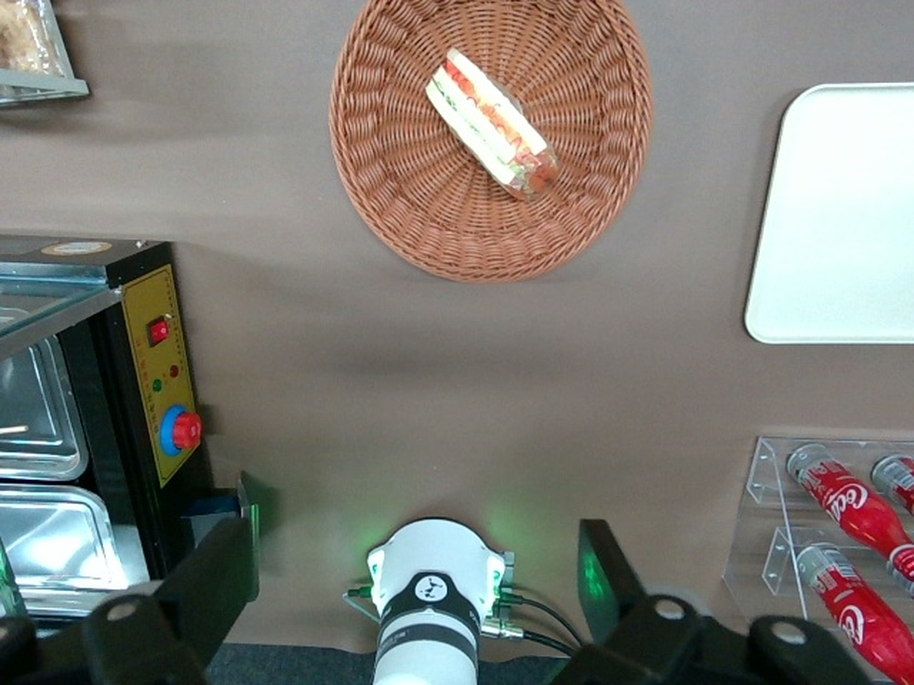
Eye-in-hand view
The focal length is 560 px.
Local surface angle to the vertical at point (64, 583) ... 87 deg
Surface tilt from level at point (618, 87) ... 62 deg
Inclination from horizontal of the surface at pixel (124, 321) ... 86 deg
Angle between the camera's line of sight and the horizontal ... 68 deg
